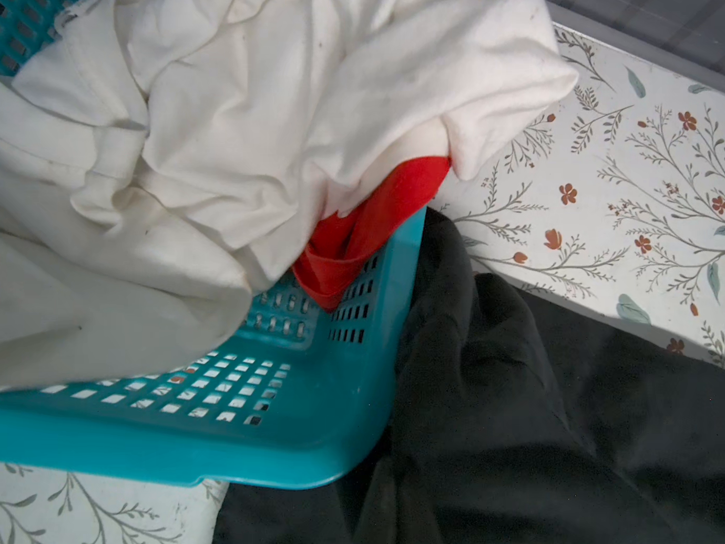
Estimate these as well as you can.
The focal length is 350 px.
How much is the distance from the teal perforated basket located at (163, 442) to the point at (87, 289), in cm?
~10.5 centimeters
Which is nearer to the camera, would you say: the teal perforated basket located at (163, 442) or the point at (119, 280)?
The teal perforated basket located at (163, 442)
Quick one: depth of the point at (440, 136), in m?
~0.142 meters
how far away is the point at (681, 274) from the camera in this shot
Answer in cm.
~26.8 centimeters
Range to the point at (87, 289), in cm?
~19.1 centimeters
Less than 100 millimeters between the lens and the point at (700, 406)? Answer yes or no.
No
